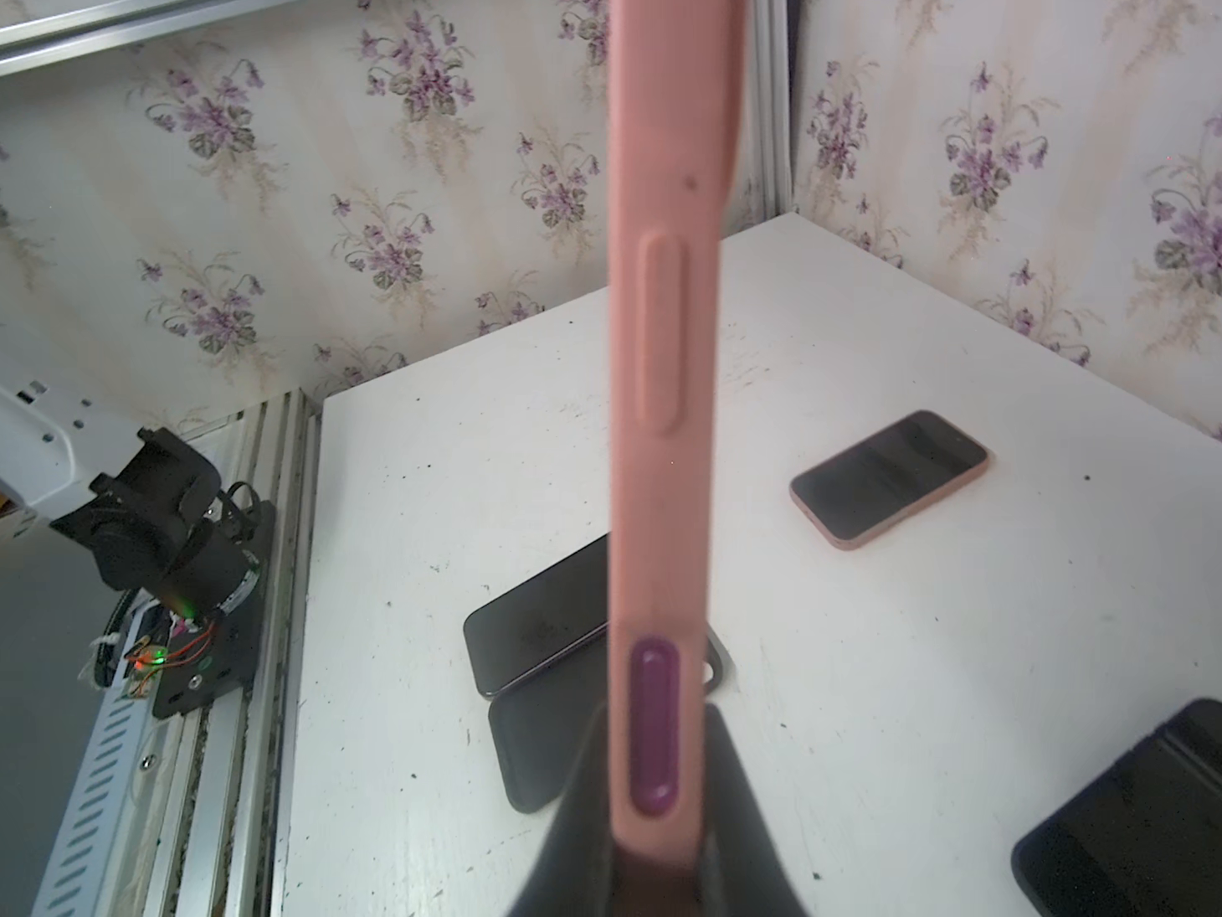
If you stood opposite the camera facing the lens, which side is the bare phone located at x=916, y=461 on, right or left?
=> left
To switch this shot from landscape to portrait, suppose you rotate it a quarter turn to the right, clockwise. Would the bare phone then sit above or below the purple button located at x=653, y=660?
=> below
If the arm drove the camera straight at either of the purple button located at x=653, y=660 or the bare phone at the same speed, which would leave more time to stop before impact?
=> the bare phone
